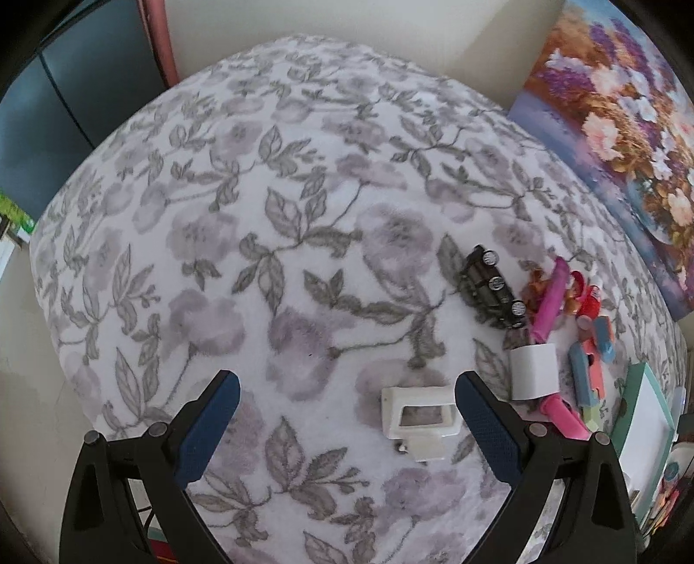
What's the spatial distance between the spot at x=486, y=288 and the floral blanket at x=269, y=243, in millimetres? 171 mm
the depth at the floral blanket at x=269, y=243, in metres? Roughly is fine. 0.20 m
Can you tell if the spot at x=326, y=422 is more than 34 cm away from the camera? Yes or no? No
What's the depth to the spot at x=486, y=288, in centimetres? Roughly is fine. 18 cm
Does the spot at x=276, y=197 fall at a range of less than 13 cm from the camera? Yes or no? No
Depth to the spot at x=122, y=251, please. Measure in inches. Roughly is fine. 8 in
